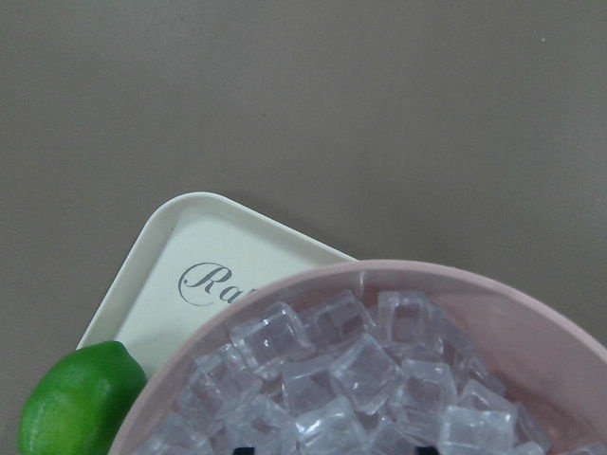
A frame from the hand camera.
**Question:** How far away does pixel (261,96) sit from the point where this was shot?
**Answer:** 0.281 m

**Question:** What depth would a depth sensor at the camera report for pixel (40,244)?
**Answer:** 0.274 m

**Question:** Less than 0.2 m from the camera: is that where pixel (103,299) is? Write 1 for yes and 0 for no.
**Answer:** 0

